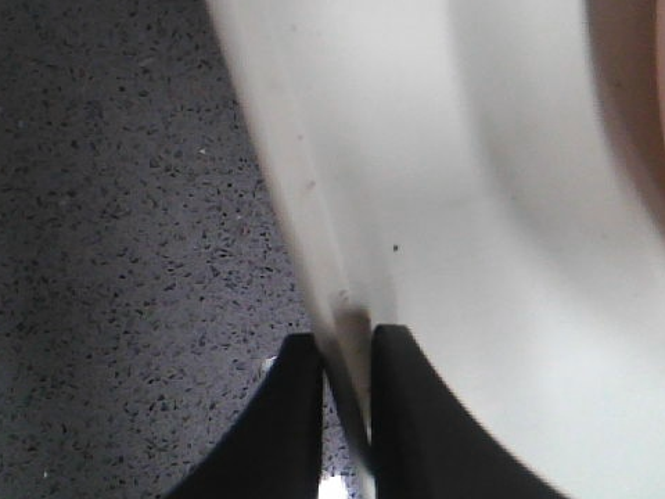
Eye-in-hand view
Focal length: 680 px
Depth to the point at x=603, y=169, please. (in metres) 0.149 metres
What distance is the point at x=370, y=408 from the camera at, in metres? 0.101 metres
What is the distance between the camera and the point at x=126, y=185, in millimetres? 255 millimetres
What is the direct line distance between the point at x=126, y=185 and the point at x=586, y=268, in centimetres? 17.1 centimetres
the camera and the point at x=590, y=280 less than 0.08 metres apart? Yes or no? No
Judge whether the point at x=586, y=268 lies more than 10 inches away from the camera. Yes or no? No
